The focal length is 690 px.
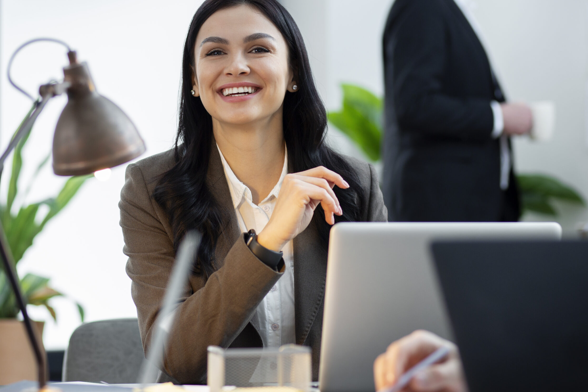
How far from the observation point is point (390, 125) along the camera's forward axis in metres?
2.42

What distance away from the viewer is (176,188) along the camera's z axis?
150cm

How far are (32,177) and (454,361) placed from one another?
2556mm

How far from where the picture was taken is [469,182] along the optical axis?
2.30 metres

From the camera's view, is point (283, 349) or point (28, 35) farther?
point (28, 35)

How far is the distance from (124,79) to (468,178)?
6.59 ft

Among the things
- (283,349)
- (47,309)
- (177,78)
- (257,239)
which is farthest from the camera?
(177,78)

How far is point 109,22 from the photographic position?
3.52 meters

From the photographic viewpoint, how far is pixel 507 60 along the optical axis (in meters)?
3.64

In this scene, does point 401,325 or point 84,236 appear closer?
point 401,325

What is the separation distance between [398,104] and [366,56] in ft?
5.90

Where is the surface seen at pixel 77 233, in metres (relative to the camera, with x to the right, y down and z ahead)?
(-1.06, 0.19, 3.36)

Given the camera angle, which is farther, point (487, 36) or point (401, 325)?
point (487, 36)

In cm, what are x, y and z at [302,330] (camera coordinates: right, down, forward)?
(2, 28, 141)

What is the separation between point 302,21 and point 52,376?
2352 mm

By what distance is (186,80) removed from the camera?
1.65 m

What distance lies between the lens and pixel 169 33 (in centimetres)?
371

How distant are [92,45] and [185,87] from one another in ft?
6.68

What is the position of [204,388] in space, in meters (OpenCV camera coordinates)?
(-0.13, 0.28, 1.01)

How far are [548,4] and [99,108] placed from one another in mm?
3049

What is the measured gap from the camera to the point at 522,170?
360 cm

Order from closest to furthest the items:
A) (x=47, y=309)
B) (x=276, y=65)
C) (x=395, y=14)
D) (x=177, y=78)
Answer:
(x=276, y=65) < (x=395, y=14) < (x=47, y=309) < (x=177, y=78)

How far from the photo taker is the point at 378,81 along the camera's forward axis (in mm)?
4061
